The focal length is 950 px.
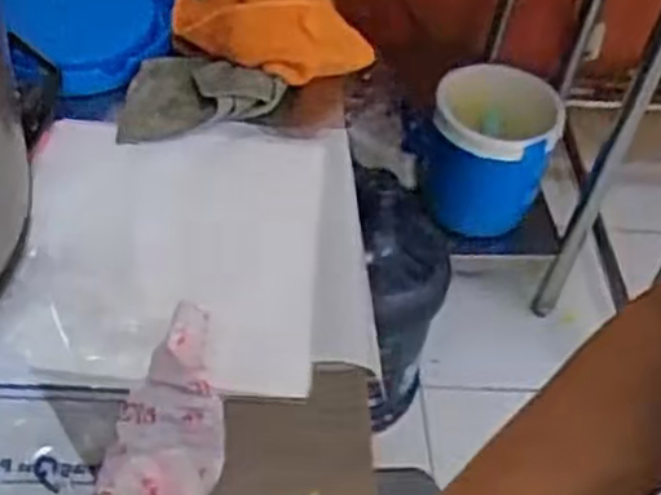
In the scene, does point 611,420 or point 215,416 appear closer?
point 611,420

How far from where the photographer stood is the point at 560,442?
45.2 cm

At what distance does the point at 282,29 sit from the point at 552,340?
1116 millimetres

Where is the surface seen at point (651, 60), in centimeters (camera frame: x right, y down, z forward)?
(47.0, -27.9, 144.4)

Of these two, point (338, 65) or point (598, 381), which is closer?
point (598, 381)

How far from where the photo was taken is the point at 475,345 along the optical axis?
1.775m

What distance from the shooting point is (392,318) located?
1.412 meters

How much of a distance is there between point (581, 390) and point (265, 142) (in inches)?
19.77

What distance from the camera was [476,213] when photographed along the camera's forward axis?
5.747 ft

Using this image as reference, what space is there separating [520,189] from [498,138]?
18.4 centimetres

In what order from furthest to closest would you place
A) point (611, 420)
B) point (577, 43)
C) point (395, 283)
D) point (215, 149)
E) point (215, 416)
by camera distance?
point (577, 43)
point (395, 283)
point (215, 149)
point (215, 416)
point (611, 420)

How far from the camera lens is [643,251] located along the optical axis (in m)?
2.184

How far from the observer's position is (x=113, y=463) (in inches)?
24.51

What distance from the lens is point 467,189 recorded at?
1.746m

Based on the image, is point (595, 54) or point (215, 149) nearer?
point (215, 149)

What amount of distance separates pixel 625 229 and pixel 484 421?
65.5cm

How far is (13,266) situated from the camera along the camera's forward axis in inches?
28.04

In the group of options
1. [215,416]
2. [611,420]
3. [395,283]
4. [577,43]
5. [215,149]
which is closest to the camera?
[611,420]

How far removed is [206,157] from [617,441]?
53.3 centimetres

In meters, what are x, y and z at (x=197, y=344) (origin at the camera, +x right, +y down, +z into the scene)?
(-0.086, 0.062, 0.616)

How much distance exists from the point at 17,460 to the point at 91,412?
0.060 m

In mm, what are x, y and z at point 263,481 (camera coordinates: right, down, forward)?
(-47, 158, 661)

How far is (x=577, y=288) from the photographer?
1.797m
